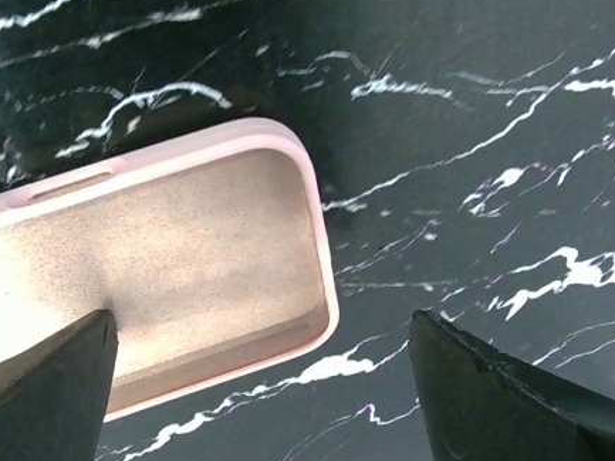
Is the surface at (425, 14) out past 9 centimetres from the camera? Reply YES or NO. YES.
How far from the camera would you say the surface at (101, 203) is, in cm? 13.0 centimetres from the camera.
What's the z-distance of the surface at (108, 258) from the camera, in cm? I'd say 13.9 centimetres.
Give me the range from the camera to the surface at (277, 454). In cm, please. Roughly 21.5 centimetres from the viewpoint.
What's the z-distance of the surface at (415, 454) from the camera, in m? Approximately 0.246 metres.
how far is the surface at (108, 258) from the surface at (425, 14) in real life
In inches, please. Approximately 3.8 inches.
